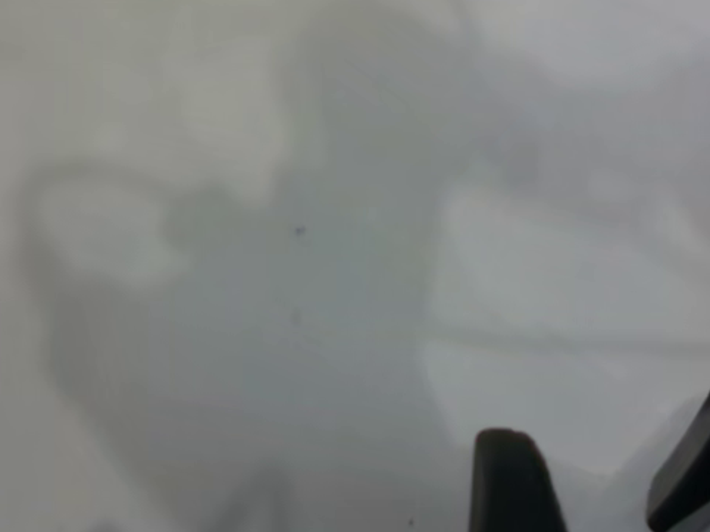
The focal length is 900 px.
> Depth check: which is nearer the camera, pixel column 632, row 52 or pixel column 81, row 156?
pixel column 81, row 156
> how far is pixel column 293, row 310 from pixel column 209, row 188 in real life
4.5 centimetres
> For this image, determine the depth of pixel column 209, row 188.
27.1 centimetres
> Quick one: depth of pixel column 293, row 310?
26.9 centimetres
